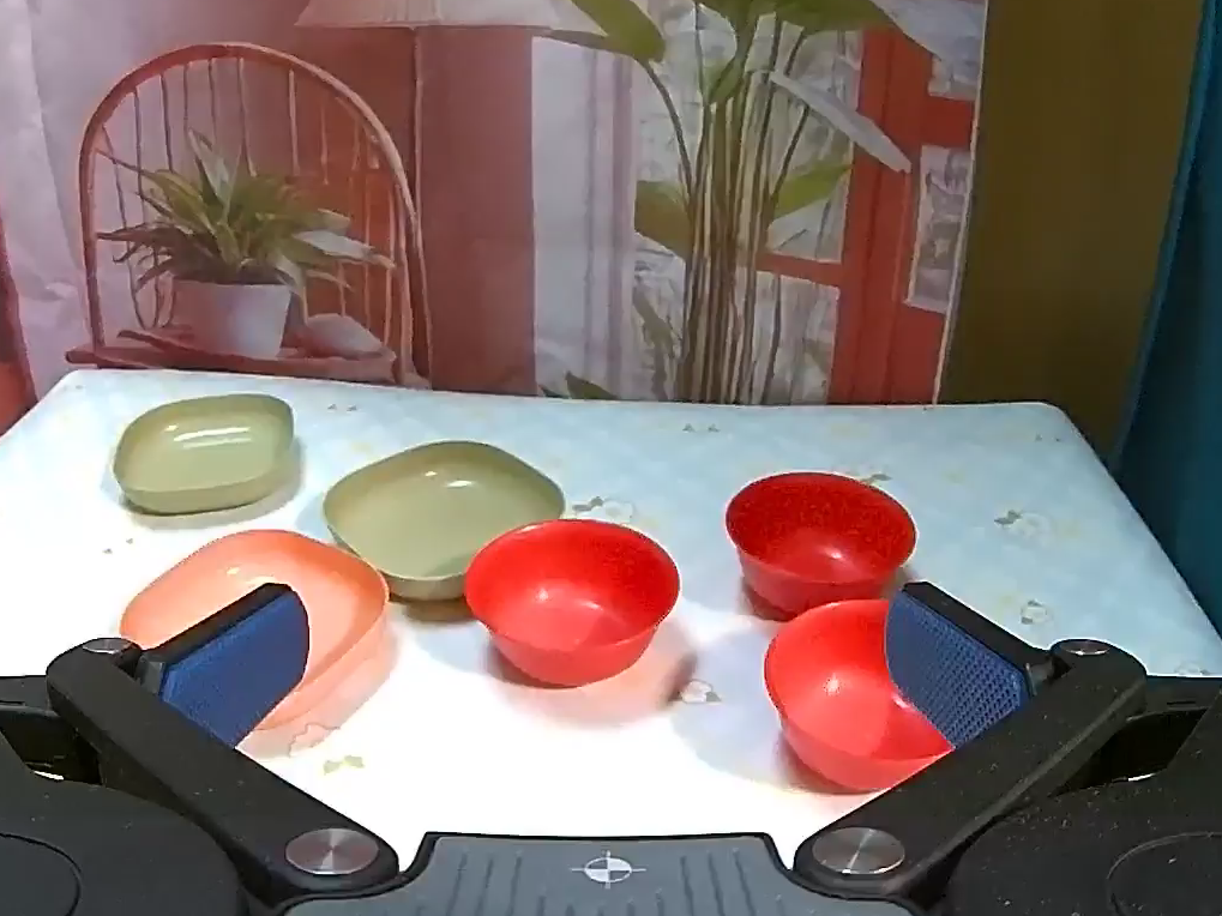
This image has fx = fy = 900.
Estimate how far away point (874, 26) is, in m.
0.70
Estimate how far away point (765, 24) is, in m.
0.71
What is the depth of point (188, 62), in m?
0.80
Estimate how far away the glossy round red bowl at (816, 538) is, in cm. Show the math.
True size ~ 10.9 cm
Edges: (739, 555), (909, 516)
Size in the image = sqrt((909 - 739)**2 + (555 - 516)**2) = 174 px
Depth = focal length * true size / size in the image = 900 * 10.9 / 174 = 56.4 cm
